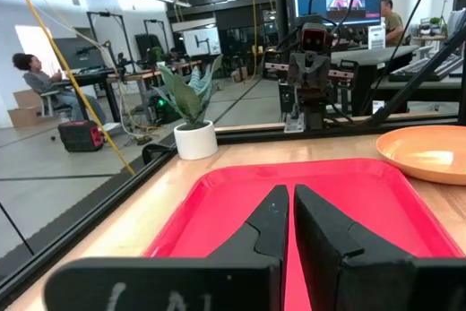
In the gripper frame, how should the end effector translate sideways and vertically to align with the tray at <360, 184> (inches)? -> right: 6.0 and down: 6.4
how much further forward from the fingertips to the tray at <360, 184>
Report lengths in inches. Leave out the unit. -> 13.7
